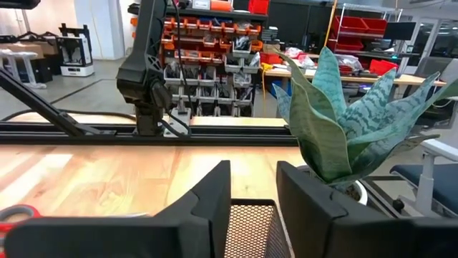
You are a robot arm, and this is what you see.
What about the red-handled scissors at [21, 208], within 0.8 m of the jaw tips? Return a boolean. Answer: True
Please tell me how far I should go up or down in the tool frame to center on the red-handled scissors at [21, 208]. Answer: Down: 0.143 m
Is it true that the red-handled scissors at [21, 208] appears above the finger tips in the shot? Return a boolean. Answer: False
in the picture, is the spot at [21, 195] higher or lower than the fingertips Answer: Lower
